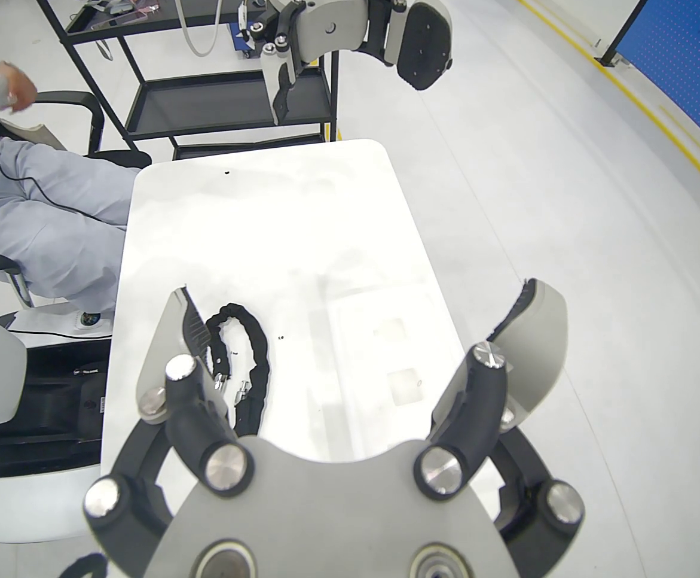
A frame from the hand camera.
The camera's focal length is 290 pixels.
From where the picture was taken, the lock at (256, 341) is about 47.8 centimetres away.
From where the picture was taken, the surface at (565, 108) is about 176.6 centimetres away.
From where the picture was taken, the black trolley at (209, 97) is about 99.8 centimetres away.
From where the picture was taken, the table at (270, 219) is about 59.5 centimetres away.
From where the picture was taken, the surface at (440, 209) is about 136.6 centimetres away.
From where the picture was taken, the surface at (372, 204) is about 62.0 centimetres away.
